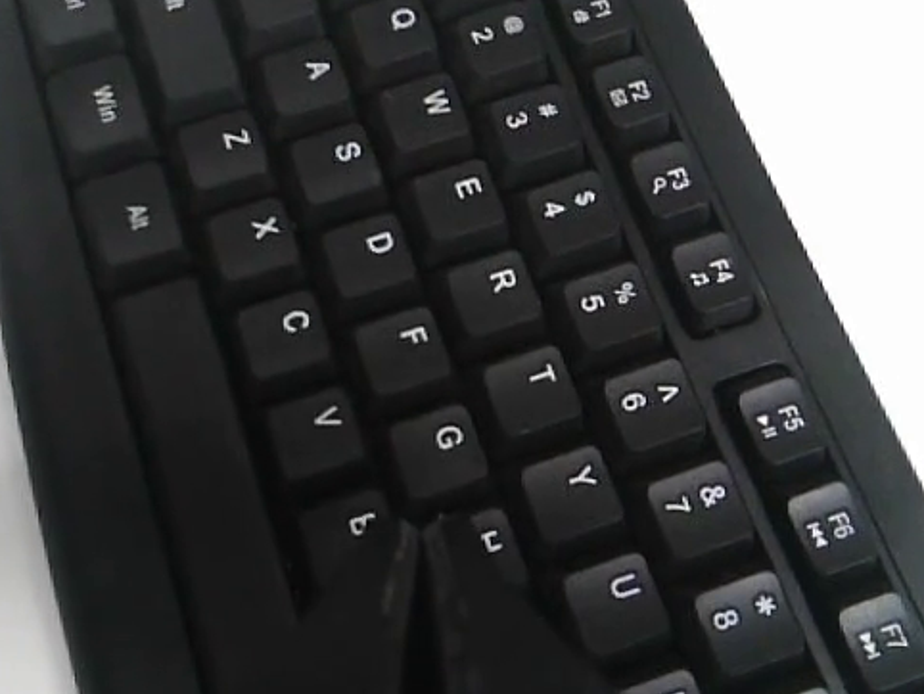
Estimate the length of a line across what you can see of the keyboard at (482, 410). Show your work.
Physical span ≈ 15.5 cm
Endpoints: (18, 410), (880, 410)
Span in pixels = 880 - 18 = 862 px
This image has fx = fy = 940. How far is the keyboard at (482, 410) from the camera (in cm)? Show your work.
Distance from the camera = focal length · physical span / span in pixels = 940 · 15.5 / 862 = 16.9 cm
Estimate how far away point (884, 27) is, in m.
0.211
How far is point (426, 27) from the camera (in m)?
0.185
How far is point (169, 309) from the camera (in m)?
0.172
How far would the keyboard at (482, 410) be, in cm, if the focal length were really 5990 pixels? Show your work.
Distance from the camera = focal length · physical span / span in pixels = 5990 · 15.5 / 862 = 107.7 cm
